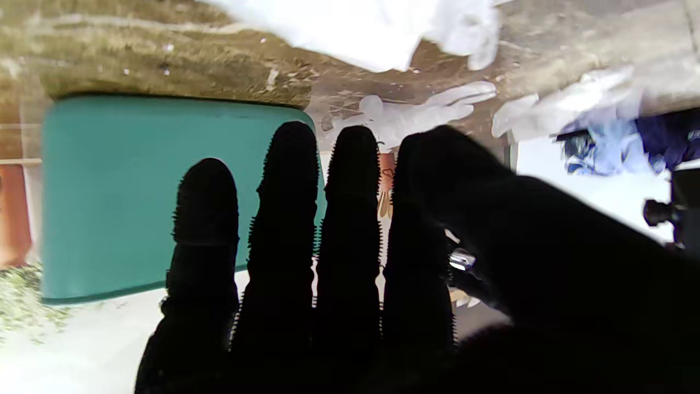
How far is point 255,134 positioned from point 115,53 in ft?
0.380

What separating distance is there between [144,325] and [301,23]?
1.985 feet

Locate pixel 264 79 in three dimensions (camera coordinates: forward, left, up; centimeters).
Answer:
(22.7, 5.7, 8.8)

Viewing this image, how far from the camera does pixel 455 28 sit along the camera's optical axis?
18.2 centimetres

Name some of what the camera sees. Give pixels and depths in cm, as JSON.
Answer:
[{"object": "glove", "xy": [356, 27], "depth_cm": 16.2}]

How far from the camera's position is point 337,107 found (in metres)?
0.316

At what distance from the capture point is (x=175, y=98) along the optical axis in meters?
0.240

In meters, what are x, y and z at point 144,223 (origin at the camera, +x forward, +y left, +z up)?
(0.218, 0.143, -0.020)

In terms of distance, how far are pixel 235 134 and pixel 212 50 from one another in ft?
0.291

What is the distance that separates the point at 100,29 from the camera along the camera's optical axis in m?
0.145

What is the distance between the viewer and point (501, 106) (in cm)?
38.2

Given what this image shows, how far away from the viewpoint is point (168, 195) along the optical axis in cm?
22.8

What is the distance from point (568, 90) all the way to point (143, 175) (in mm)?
428

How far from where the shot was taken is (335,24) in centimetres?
15.9

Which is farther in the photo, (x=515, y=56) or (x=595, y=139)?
(x=595, y=139)

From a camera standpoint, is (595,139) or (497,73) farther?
(595,139)

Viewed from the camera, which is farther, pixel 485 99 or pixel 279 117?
pixel 485 99

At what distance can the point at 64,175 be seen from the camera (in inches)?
8.13
